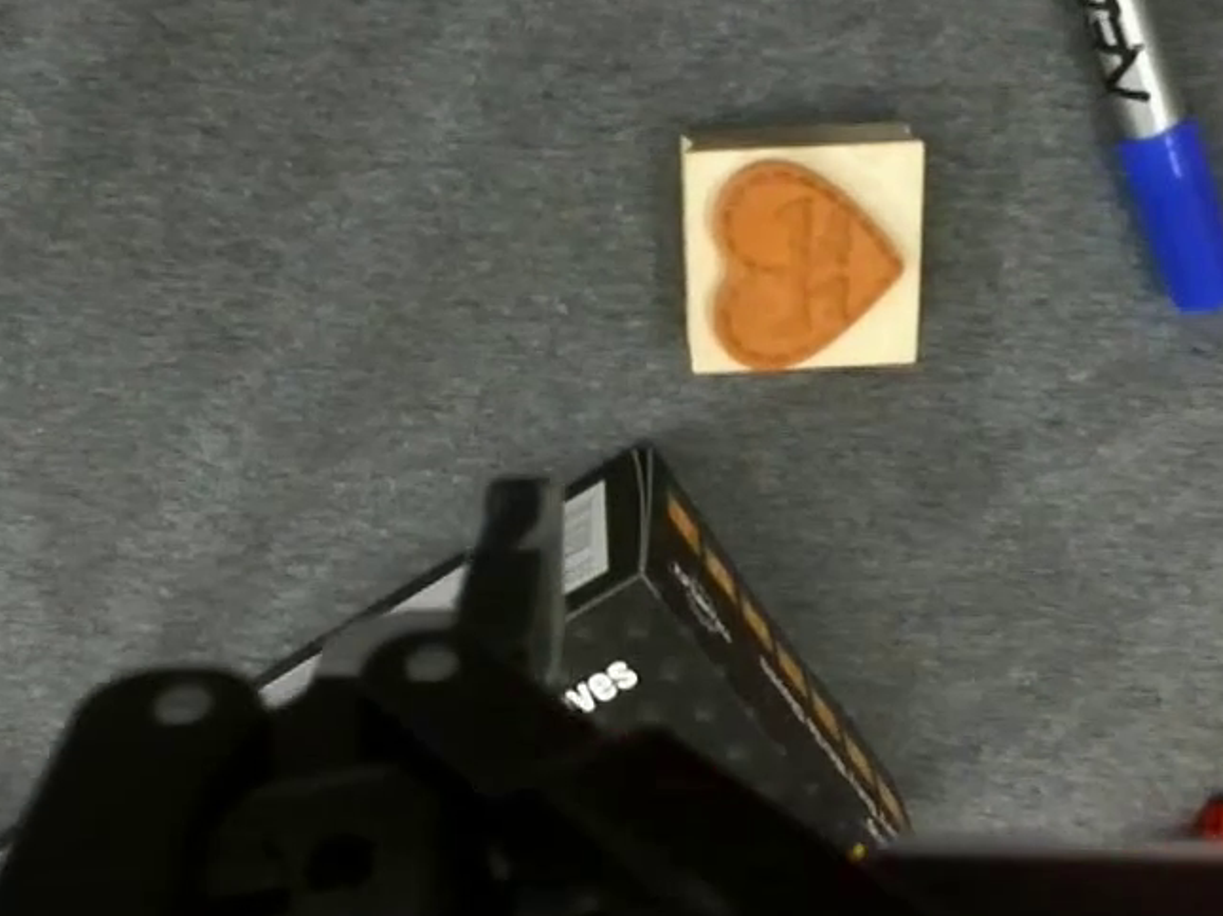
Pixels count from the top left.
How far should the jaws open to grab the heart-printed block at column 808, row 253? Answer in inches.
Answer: Probably around 1.6 inches.
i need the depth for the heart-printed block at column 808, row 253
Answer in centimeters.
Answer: About 30.5 centimeters.
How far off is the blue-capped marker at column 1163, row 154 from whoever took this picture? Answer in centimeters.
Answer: Somewhere near 30.6 centimeters.
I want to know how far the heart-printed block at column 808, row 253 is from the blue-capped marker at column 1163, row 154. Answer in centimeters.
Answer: Roughly 8.1 centimeters in a straight line.
